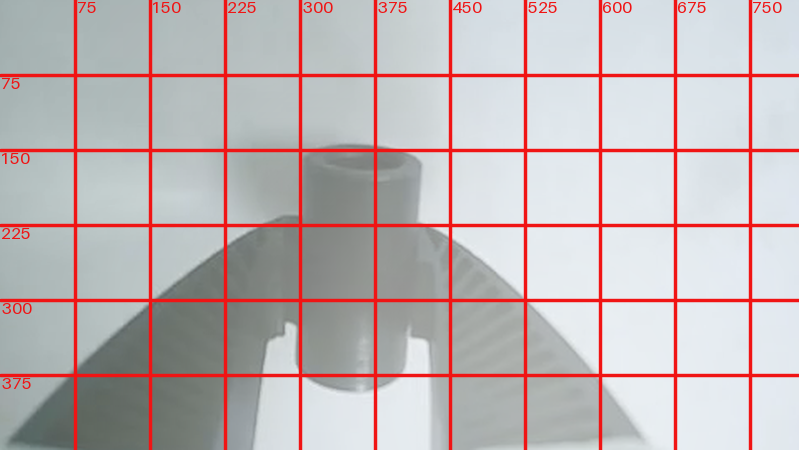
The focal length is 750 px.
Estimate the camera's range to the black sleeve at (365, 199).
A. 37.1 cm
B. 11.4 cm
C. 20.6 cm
B. 11.4 cm
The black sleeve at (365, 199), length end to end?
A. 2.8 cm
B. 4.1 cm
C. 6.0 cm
B. 4.1 cm
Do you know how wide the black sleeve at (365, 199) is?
2.2 cm
